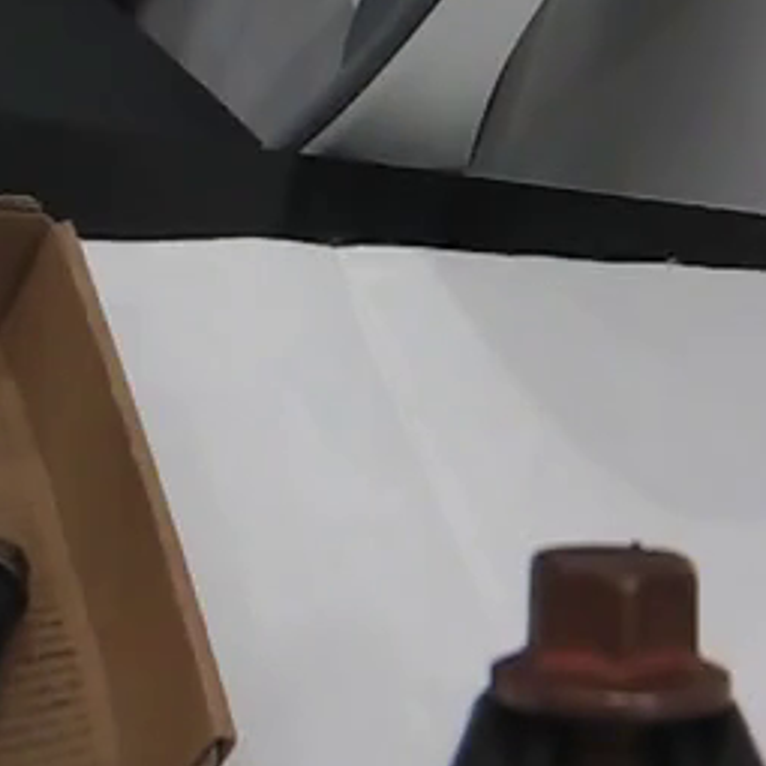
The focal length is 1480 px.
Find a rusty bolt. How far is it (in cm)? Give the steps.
Position in the image: (614, 608)
Endpoints: (612, 548), (612, 719)
Size in pixels = 719 - 548 = 171 px
True size ~ 1.2 cm
Depth = focal length * true size / size in pixels = 1480 * 1.2 / 171 = 10.4 cm
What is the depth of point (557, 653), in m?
0.106
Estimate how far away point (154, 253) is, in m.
0.458
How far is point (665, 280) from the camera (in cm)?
59.5
